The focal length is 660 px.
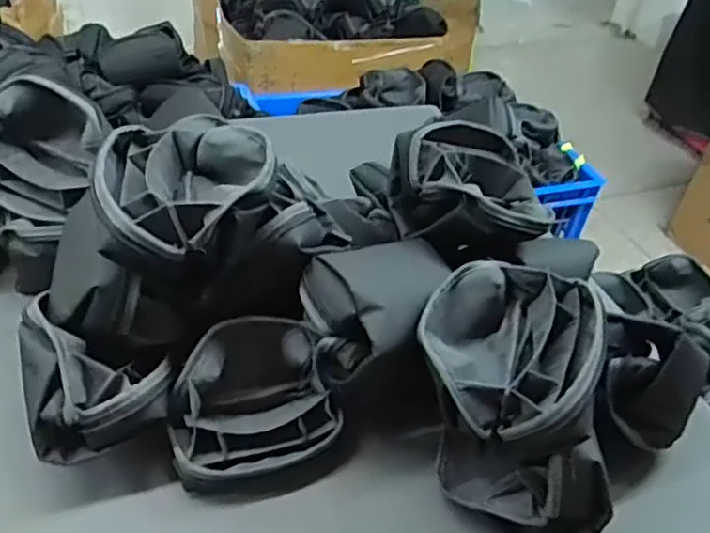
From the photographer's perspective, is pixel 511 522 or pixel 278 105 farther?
pixel 278 105

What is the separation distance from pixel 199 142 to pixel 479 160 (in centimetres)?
32.9

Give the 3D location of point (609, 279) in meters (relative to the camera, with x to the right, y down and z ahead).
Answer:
(0.476, 0.025, 1.237)

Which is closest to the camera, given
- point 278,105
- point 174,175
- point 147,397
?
point 147,397

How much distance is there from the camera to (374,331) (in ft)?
1.89

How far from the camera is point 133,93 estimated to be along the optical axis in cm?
149.2

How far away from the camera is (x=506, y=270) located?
63.2cm

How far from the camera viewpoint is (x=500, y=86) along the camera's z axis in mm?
2182

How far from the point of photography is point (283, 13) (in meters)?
2.21

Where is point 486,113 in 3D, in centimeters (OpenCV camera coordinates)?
(20.6, -24.0, 104.2)

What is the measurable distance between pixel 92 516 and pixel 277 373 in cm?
21.7

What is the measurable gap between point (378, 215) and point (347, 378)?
0.719ft

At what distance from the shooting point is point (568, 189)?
196.4 cm

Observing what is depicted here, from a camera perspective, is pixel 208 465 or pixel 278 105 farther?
pixel 278 105

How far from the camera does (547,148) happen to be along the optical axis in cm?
193.6

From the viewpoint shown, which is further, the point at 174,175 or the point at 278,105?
the point at 278,105

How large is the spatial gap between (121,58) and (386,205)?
95.0 centimetres

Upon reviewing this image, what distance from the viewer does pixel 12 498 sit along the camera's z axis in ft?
2.07

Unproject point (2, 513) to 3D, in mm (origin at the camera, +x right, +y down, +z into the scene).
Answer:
(-329, 230, 618)

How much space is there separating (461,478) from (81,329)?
1.267ft

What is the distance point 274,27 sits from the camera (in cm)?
223.0

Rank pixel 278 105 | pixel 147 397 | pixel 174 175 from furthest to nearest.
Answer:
1. pixel 278 105
2. pixel 174 175
3. pixel 147 397

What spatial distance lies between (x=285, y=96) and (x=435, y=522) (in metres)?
1.73
